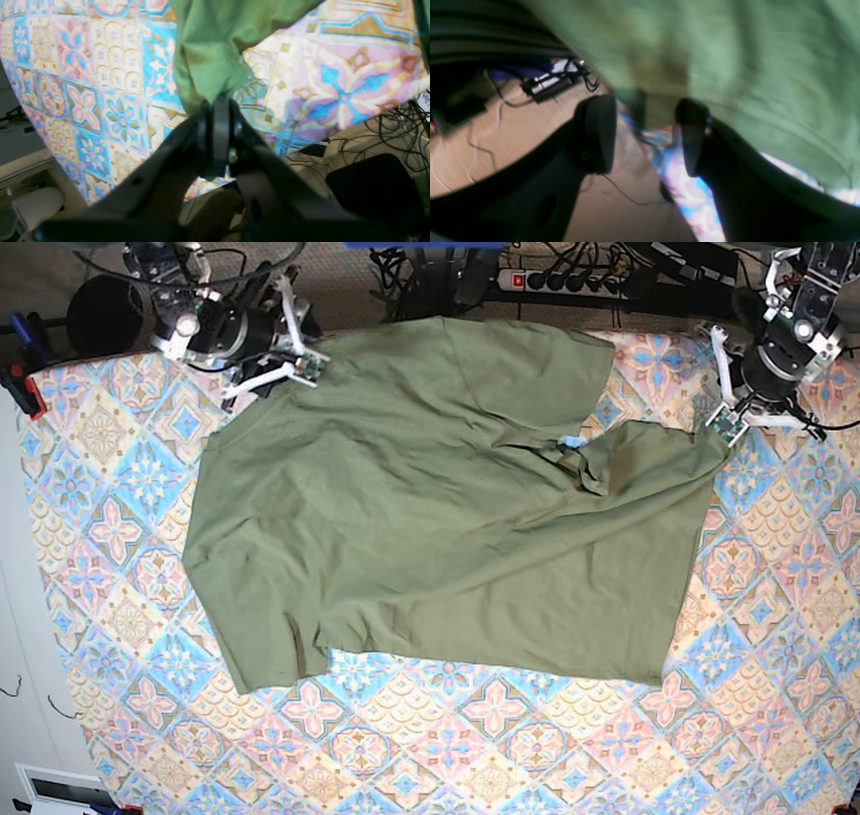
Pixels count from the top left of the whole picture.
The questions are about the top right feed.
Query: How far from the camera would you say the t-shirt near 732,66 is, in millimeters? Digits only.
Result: 108
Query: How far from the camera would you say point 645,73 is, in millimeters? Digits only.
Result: 108
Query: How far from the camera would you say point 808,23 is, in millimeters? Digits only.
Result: 102
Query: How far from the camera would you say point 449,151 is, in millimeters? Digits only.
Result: 872
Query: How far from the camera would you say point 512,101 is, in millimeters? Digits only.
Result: 802
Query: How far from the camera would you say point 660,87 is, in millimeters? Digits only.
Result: 110
